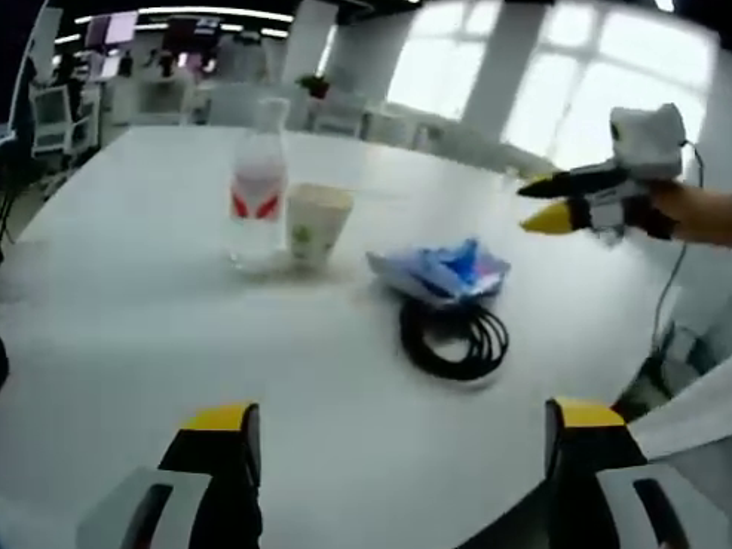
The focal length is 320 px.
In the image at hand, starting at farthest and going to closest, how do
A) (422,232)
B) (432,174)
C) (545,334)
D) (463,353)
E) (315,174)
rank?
1. (432,174)
2. (315,174)
3. (422,232)
4. (545,334)
5. (463,353)

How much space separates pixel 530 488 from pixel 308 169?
0.699 metres

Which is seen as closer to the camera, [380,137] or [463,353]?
[463,353]

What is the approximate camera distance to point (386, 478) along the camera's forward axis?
0.580 feet

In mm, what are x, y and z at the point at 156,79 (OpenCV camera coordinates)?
(-1607, -1431, 1624)

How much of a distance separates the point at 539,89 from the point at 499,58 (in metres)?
0.658

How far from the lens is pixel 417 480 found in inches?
7.06

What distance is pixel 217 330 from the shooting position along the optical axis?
248 mm

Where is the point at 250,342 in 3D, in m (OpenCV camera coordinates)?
(-0.098, 0.056, 0.249)

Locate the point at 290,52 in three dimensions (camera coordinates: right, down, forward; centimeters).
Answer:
(-139.4, -380.0, 435.1)

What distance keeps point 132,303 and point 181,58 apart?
334.2cm

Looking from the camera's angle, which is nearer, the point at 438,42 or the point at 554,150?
the point at 554,150

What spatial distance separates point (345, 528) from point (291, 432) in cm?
7.5

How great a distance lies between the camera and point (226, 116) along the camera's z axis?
1196mm

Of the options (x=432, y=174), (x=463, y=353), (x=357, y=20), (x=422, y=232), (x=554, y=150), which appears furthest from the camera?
(x=357, y=20)

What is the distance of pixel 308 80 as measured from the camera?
3.119 m

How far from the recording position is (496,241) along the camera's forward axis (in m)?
0.610

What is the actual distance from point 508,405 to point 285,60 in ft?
19.151

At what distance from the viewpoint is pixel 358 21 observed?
459.6 cm

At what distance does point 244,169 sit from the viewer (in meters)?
0.261

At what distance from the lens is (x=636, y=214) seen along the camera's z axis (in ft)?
0.724

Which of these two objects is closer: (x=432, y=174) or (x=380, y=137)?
(x=432, y=174)

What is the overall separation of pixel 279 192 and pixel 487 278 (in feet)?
0.842
